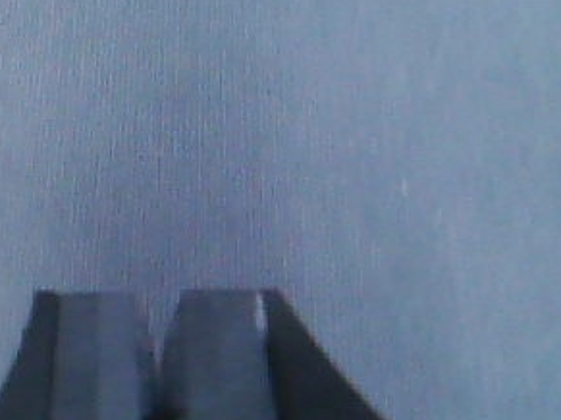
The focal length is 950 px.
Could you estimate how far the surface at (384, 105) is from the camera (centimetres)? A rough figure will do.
Approx. 39 centimetres.

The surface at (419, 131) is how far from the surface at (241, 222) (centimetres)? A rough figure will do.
Approx. 8 centimetres.

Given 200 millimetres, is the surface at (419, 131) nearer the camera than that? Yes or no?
No.

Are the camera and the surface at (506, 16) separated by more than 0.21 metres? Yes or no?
Yes.

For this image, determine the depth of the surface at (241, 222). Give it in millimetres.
Approx. 365 millimetres.

